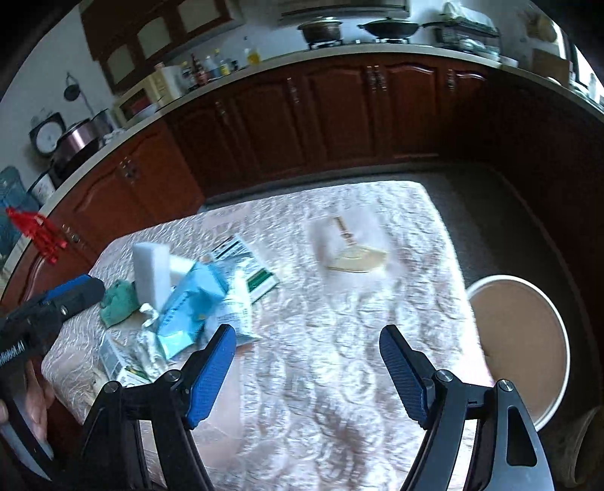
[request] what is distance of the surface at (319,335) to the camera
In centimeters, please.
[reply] 22.7
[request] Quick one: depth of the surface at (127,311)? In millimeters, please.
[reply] 303
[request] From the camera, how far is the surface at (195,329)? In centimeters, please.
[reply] 23.3
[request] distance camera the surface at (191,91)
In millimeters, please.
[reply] 876
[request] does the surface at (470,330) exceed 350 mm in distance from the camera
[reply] no
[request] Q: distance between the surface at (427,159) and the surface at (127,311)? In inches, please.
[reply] 60.1
